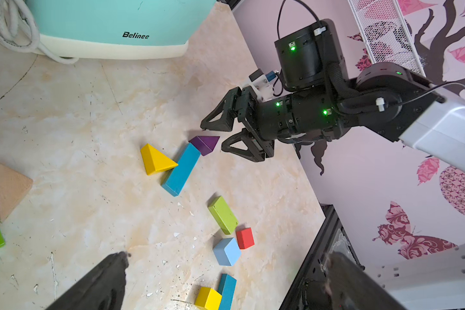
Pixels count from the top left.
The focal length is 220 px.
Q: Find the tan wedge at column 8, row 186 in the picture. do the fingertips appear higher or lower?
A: lower
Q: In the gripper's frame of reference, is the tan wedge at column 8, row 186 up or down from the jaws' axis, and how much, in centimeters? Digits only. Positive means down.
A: 4.0
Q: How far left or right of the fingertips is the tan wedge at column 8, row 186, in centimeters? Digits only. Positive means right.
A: -20.6
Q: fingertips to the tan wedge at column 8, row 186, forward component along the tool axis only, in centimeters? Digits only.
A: 10.6
